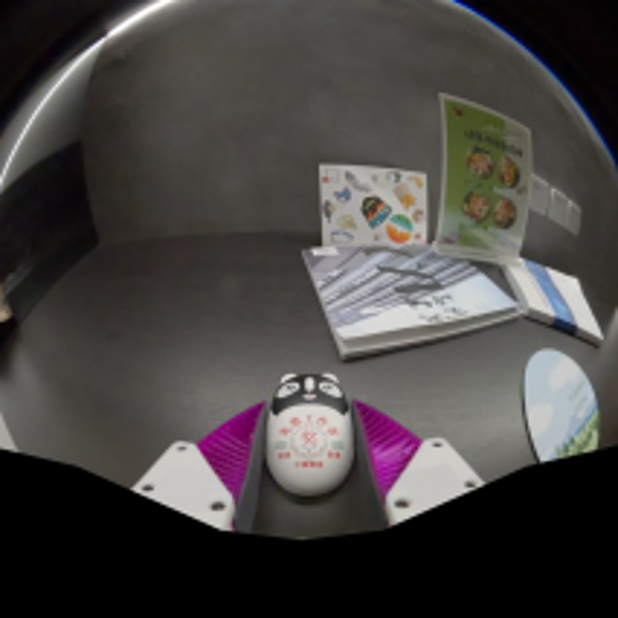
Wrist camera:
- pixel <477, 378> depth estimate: 0.22 m
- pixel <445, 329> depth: 0.26 m
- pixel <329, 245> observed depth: 0.45 m
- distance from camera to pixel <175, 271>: 0.41 m
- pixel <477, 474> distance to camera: 0.14 m
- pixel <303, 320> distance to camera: 0.30 m
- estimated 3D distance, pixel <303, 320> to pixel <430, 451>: 0.22 m
